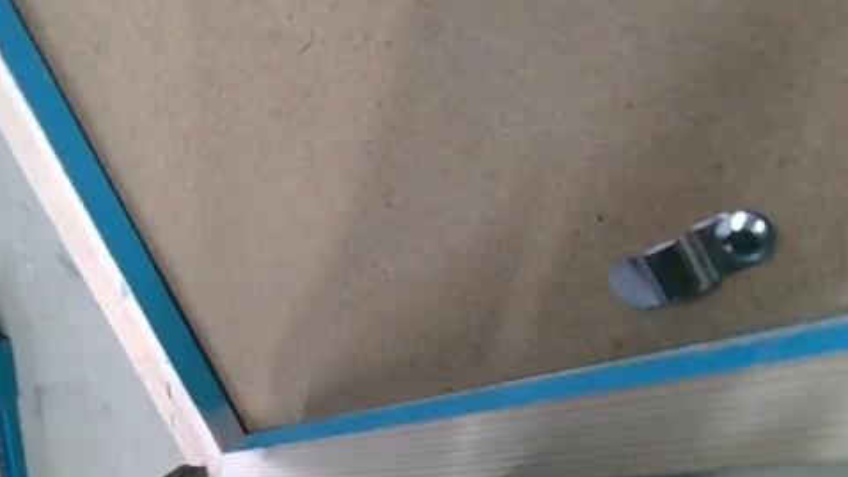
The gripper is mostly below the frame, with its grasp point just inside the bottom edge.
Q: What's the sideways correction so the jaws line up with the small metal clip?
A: Right by 5.0 cm
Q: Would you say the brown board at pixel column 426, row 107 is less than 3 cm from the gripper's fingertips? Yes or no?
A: No
